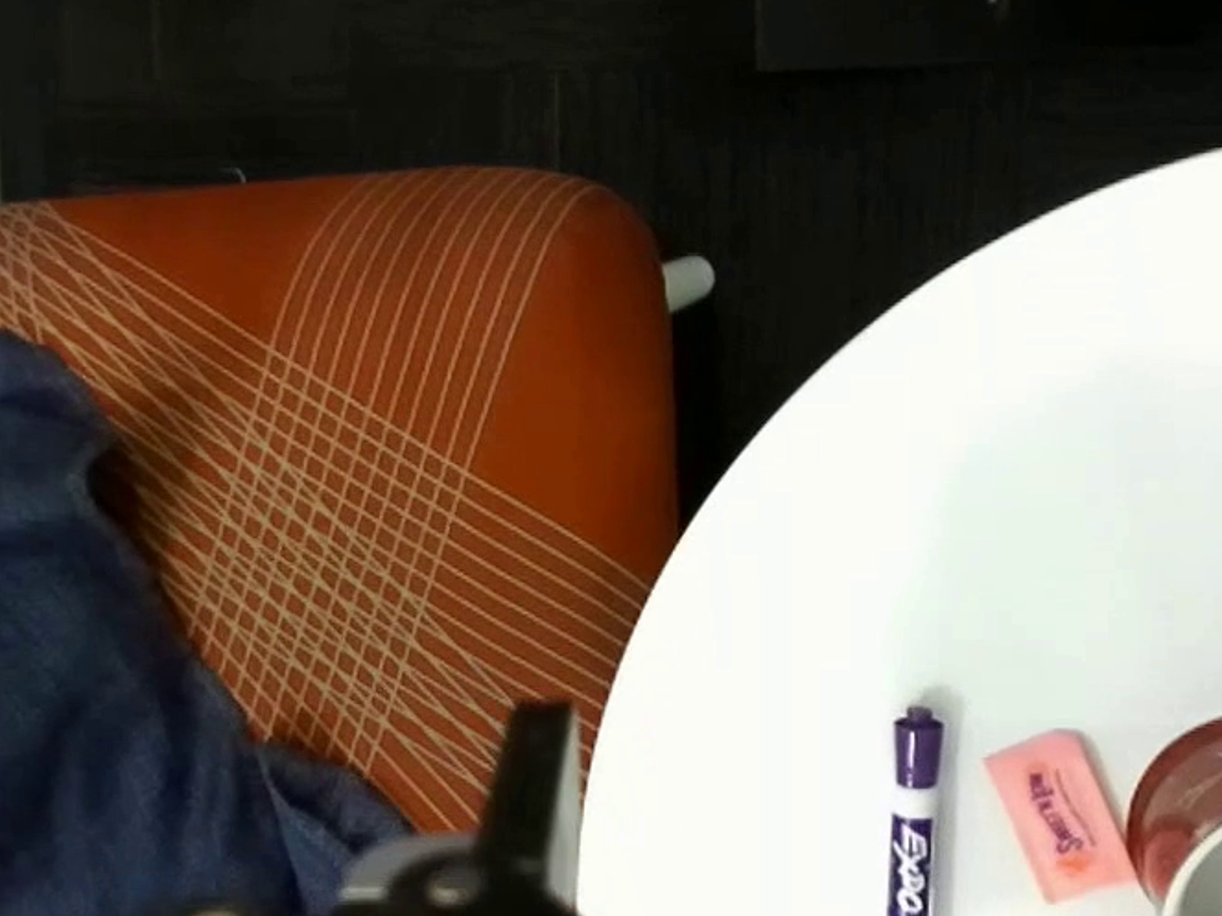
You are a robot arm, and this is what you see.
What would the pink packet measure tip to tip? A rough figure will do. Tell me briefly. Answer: Approximately 6 centimetres.
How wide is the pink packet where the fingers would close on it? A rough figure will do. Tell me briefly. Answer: I'd say 4 centimetres.
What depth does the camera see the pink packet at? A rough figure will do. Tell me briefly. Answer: Roughly 50 centimetres from the viewpoint.
